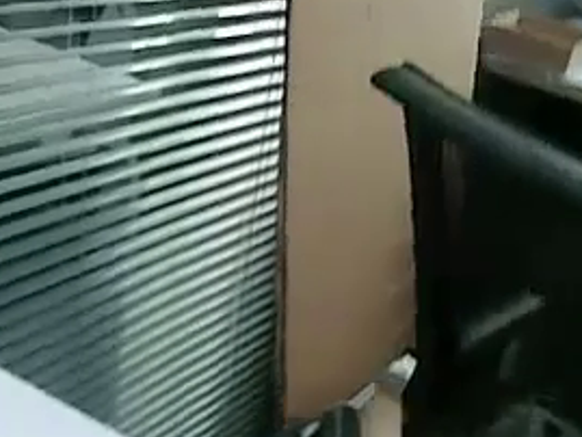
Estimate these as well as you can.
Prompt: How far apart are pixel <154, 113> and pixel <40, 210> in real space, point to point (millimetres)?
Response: 156 millimetres.

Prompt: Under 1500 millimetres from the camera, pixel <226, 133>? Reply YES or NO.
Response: YES.

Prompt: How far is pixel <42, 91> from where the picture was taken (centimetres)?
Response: 90.3 centimetres.

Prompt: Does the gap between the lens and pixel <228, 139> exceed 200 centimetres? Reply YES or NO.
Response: NO.

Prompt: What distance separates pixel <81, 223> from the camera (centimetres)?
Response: 97.9 centimetres.

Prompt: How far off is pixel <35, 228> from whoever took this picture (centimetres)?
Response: 93.6 centimetres.

